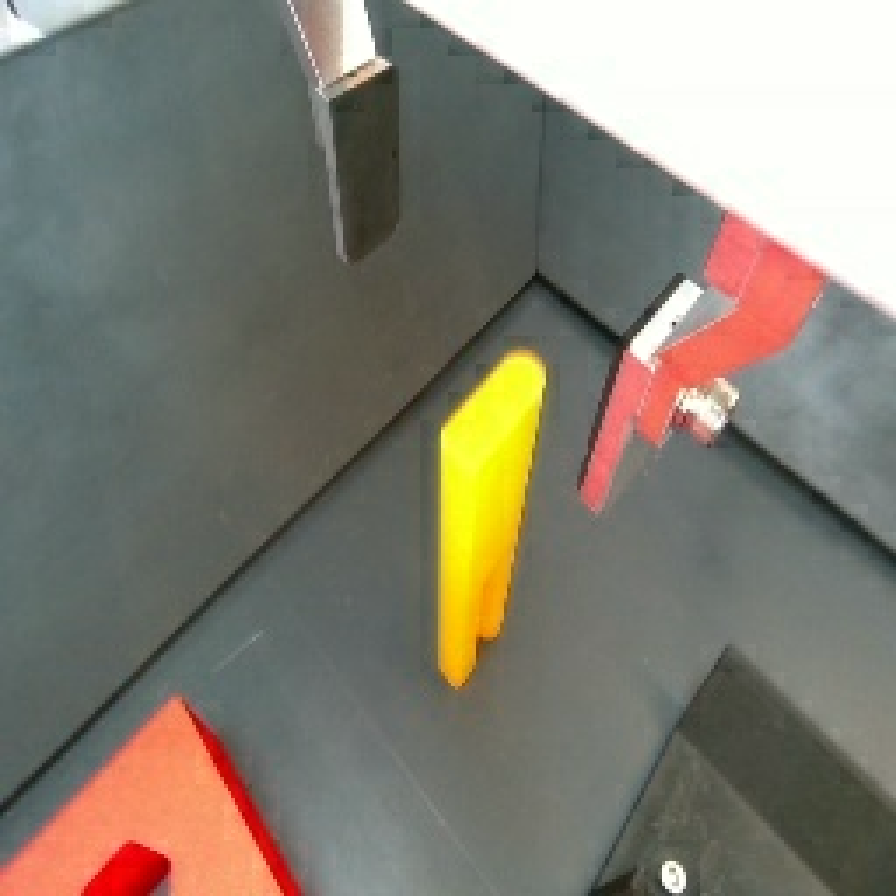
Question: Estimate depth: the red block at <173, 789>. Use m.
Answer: It's 0.213 meters away.

